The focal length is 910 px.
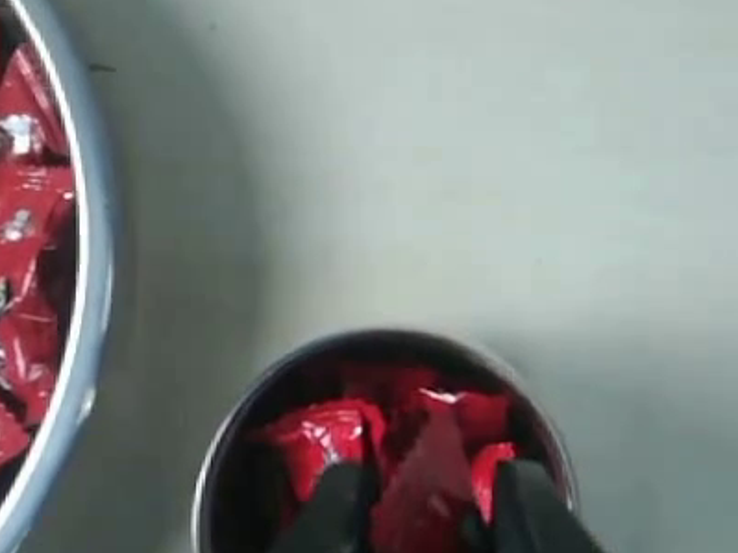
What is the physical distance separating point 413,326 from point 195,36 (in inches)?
3.84

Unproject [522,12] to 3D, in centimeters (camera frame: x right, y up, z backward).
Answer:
(4.1, 7.1, -24.5)

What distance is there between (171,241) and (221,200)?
1.7 centimetres

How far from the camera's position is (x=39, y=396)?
0.212m

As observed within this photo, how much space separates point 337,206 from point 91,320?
0.228 ft

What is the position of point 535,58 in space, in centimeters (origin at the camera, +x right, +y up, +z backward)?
(4.5, 5.9, -24.3)

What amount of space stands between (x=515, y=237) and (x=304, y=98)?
0.221ft

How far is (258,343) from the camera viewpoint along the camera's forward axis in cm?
23.9

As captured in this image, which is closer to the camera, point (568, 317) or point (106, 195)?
point (106, 195)

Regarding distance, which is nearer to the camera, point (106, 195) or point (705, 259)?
point (106, 195)

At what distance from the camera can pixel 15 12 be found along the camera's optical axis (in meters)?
0.216

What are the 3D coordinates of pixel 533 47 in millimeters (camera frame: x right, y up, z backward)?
(44, 62, -243)

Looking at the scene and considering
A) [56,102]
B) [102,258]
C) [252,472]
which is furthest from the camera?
[56,102]

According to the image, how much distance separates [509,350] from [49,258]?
114mm

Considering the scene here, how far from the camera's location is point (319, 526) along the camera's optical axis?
9.7 centimetres

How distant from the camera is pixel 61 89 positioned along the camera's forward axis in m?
0.212

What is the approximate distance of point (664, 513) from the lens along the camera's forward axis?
22.5cm

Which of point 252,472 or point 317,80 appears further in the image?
point 317,80

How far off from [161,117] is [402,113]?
64 mm

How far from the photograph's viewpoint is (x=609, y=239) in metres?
0.235

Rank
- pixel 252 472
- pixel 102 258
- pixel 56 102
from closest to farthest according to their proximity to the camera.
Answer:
pixel 252 472 < pixel 102 258 < pixel 56 102

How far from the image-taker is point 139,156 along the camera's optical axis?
0.811 ft

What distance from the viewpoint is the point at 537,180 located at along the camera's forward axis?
0.783ft
